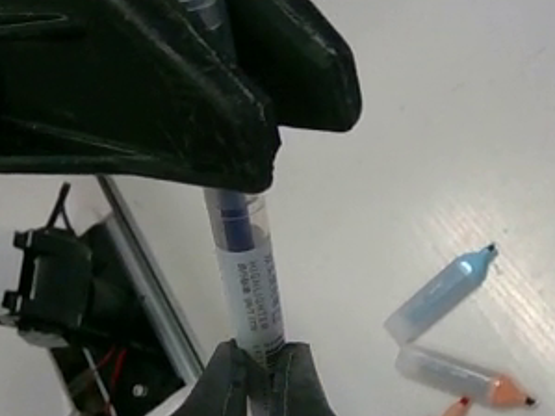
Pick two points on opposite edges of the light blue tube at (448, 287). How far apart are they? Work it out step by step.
Real size ≈ 10.3 cm
Endpoints: (392, 337), (494, 248)
Apparent size = √((494 − 392)² + (337 − 248)²) = 135 px
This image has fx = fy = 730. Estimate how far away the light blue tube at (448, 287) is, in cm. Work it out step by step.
Distance from the camera = focal length × real size / apparent size = 730 × 10.3 / 135 = 55.7 cm
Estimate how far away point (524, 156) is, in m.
0.57
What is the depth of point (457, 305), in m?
0.55
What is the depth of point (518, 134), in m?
0.57
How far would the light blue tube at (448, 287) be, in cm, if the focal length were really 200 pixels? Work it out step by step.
Distance from the camera = focal length × real size / apparent size = 200 × 10.3 / 135 = 15.3 cm
